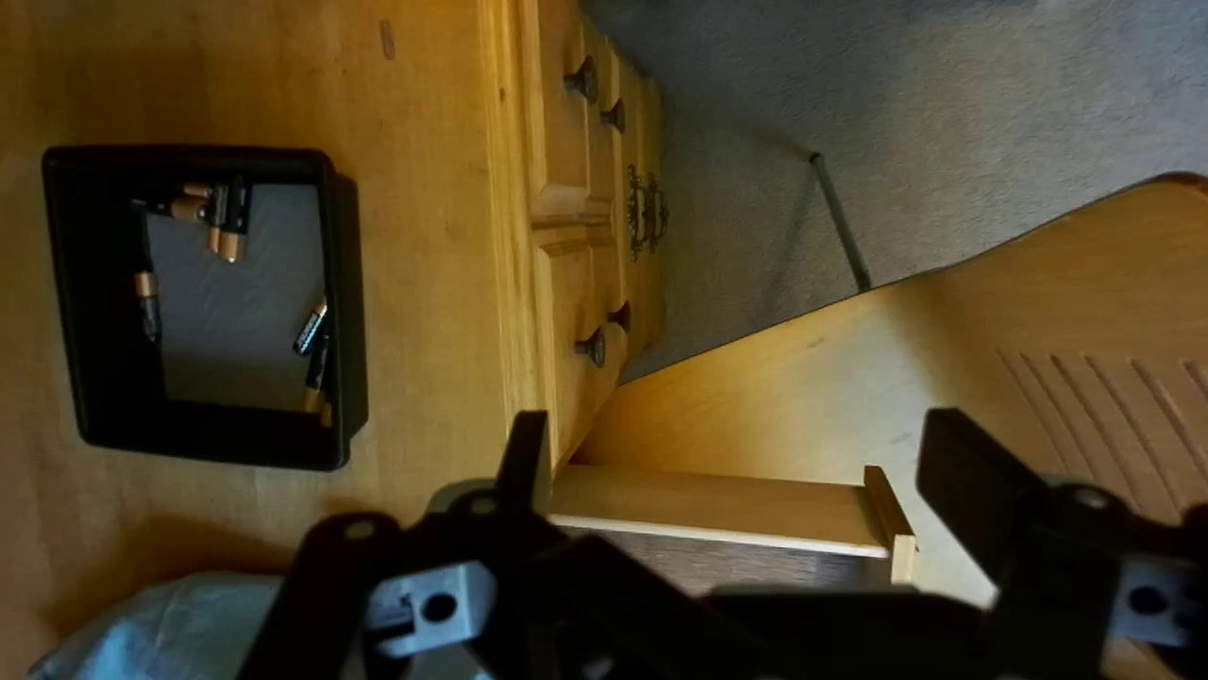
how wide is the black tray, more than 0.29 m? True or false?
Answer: false
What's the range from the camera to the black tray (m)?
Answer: 0.38
